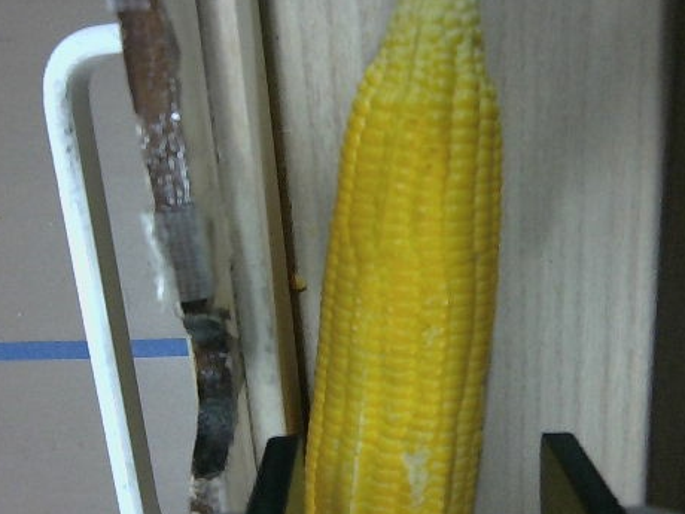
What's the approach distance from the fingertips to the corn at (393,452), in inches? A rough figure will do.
Close to 1 in.

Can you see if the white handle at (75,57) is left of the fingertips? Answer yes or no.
Yes

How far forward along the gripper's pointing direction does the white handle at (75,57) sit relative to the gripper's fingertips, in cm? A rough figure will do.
It's 2 cm.

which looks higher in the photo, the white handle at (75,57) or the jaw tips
The white handle at (75,57) is higher in the photo.

